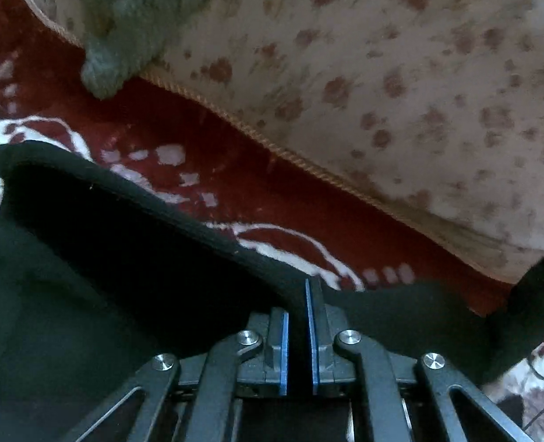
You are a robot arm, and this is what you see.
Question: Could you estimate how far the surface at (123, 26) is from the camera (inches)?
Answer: about 7 inches

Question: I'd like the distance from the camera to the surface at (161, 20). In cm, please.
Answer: about 18 centimetres

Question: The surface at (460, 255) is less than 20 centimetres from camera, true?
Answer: no

